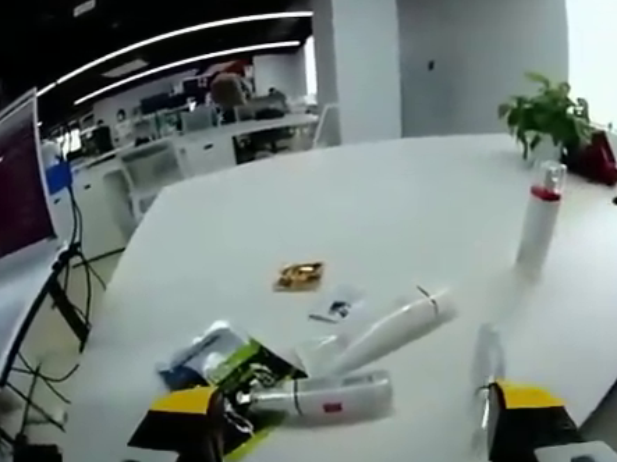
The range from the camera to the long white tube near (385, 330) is 0.306 meters.
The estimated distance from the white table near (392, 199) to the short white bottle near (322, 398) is 0.502 meters.
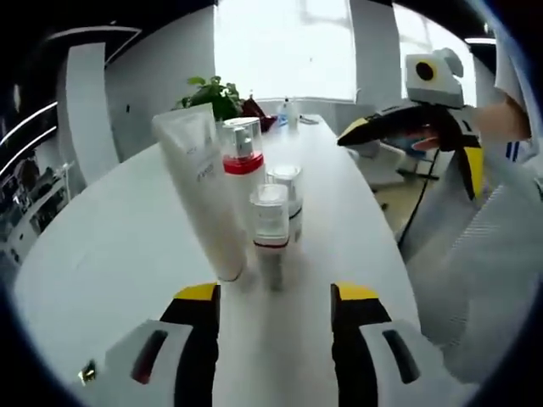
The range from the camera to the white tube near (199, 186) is 0.107 meters.
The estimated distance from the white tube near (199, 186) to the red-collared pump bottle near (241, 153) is 0.068 meters.
